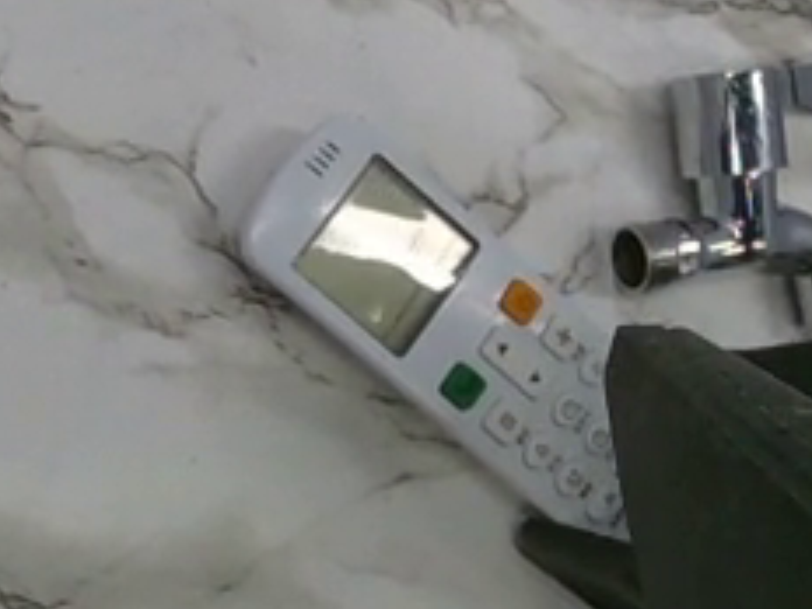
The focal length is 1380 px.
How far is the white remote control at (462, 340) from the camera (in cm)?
35.3
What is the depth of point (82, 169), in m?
0.329
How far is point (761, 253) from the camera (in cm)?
37.8
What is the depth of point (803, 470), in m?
0.103
